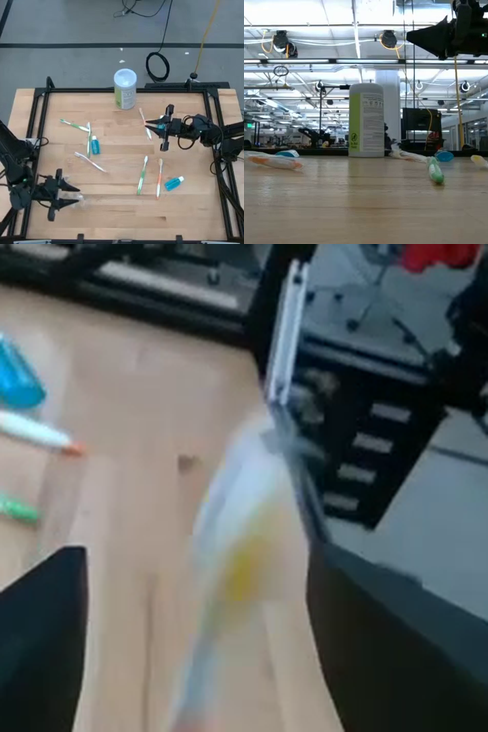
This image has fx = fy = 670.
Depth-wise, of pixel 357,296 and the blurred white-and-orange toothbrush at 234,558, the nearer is the blurred white-and-orange toothbrush at 234,558.
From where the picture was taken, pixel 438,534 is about 245.6 cm away.
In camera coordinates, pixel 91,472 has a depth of 44.8 cm.
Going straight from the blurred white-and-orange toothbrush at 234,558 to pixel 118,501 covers 8.4 cm.
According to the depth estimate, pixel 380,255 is 391.1 cm from the camera.
